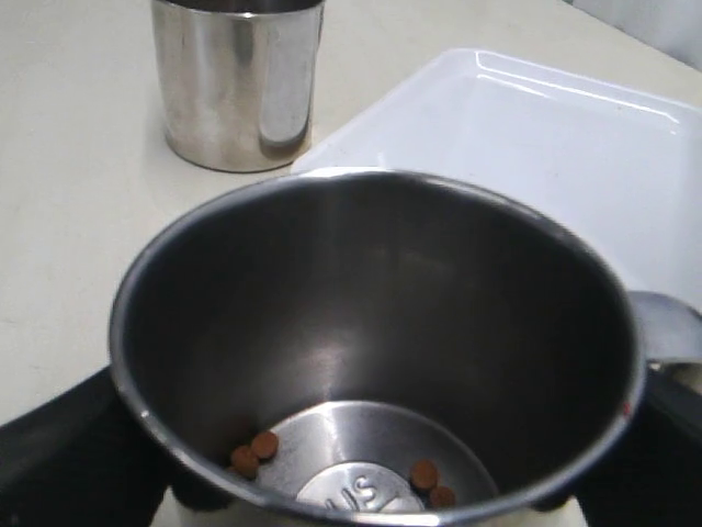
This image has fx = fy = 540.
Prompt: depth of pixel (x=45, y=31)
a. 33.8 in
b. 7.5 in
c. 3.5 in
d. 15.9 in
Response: d. 15.9 in

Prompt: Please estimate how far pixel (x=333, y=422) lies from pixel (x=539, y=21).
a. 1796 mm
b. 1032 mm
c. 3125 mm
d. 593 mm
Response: d. 593 mm

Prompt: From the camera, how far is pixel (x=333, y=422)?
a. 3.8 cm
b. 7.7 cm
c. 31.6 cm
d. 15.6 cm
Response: b. 7.7 cm

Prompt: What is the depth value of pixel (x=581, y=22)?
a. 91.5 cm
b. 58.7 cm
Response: b. 58.7 cm

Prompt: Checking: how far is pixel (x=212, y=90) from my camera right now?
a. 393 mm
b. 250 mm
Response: b. 250 mm

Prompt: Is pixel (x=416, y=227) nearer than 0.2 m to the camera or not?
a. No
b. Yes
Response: b. Yes

